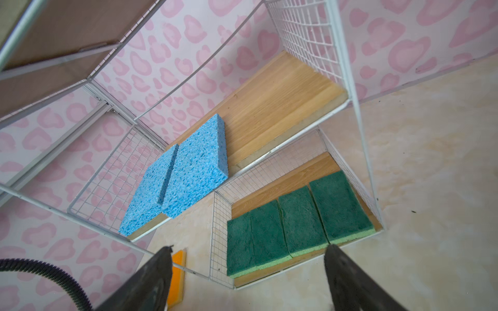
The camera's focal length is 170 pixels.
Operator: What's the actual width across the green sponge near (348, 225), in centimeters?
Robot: Somewhere near 6.6 centimeters.
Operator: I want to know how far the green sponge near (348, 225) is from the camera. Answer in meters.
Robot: Roughly 0.282 meters from the viewpoint.
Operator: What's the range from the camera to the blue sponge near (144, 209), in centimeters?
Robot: Somewhere near 20.7 centimeters.
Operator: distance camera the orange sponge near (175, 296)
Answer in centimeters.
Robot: I'd estimate 41.8 centimeters.
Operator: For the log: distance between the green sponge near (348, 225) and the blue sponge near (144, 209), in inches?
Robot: Estimated: 11.8 inches.
